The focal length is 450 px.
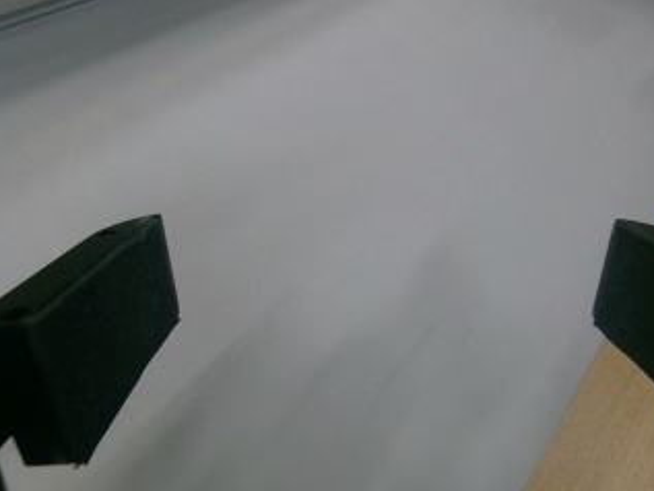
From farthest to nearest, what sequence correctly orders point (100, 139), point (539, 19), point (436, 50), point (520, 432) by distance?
point (539, 19), point (436, 50), point (100, 139), point (520, 432)

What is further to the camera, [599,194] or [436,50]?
[436,50]

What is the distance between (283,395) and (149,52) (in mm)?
157

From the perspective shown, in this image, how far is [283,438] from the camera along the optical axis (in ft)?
0.384

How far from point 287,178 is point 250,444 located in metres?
0.091

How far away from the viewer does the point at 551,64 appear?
0.738ft

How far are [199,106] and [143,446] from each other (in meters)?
0.125

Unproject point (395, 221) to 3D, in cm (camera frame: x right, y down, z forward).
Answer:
(2.5, -0.8, 15.9)

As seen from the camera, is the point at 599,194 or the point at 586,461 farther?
the point at 599,194

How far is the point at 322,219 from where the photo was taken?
0.514 feet

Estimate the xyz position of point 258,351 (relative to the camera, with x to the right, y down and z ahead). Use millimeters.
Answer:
(-19, 30, 129)

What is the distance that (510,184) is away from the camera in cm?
17.6

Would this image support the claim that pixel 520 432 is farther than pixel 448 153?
No

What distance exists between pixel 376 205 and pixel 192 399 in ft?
0.288

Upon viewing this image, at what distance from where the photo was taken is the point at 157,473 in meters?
0.110

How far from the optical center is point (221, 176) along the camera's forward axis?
0.163 metres

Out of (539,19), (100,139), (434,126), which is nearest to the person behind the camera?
(100,139)

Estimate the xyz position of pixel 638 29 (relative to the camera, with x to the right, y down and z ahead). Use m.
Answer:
(0.186, -0.129, 0.254)

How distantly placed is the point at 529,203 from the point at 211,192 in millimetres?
120

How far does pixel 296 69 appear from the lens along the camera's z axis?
20.0 centimetres

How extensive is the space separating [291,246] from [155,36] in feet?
0.407

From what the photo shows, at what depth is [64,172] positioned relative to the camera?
0.516 ft

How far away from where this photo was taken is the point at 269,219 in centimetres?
15.5
